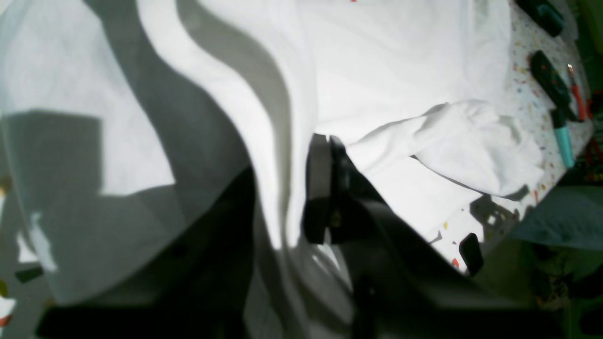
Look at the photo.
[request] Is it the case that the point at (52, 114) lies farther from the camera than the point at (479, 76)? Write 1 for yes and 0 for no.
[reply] 0
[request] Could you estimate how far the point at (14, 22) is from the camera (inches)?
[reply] 4.7 inches.
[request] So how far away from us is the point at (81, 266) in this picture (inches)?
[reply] 4.6 inches.
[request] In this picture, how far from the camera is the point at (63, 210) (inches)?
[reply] 4.6 inches.
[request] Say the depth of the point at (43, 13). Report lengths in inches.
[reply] 4.9 inches.
